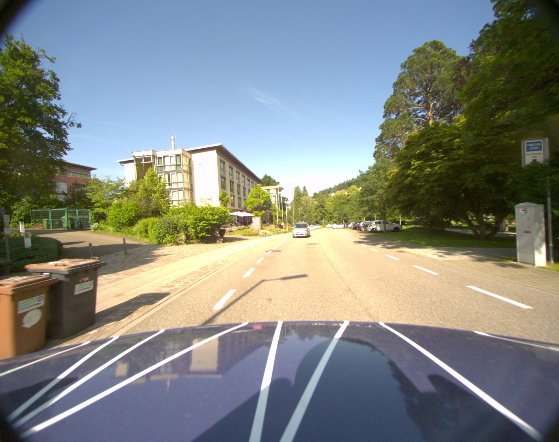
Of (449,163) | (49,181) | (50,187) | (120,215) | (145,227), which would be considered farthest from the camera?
(50,187)

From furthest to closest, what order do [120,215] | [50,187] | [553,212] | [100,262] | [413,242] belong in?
1. [50,187]
2. [120,215]
3. [413,242]
4. [100,262]
5. [553,212]

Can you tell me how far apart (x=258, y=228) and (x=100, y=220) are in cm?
1701

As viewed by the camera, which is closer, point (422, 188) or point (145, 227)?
point (422, 188)

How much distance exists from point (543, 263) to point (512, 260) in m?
0.67

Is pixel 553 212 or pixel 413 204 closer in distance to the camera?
pixel 553 212

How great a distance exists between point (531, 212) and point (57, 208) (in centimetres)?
3680

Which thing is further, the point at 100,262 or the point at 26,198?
the point at 26,198

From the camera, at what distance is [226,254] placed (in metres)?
10.5

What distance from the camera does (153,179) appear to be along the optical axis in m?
22.3

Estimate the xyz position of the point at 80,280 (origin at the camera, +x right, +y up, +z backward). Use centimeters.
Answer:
(-290, -82, -284)

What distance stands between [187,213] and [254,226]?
40.3 ft

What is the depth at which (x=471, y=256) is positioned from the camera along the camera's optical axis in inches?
310

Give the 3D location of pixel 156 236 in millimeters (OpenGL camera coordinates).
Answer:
(-8403, -873, -13258)

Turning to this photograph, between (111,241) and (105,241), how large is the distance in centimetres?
58

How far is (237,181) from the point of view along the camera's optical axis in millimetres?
43237

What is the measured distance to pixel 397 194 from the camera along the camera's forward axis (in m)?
14.0

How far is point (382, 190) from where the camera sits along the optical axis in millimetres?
19312

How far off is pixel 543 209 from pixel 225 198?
2698 centimetres

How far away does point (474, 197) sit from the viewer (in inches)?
494

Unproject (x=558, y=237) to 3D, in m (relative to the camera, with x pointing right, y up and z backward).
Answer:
(8.42, -0.43, -5.94)

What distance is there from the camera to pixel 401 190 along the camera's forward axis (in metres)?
13.7

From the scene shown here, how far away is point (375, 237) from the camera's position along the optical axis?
60.7ft
